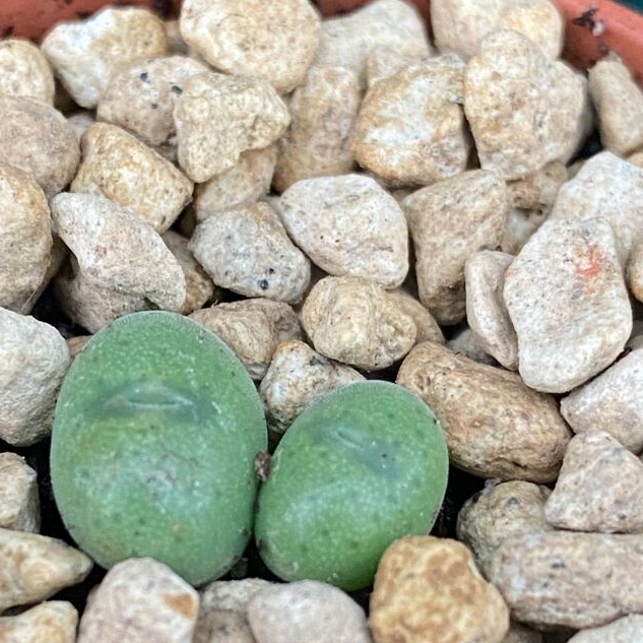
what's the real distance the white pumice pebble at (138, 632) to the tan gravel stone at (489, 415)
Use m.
0.025 m
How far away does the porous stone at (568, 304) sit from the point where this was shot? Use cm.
10.7 cm
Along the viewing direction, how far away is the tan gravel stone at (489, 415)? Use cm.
10.6 cm
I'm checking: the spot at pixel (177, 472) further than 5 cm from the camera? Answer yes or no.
Yes
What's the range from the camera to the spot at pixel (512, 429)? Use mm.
106 mm
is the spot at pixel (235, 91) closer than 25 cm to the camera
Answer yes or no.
Yes
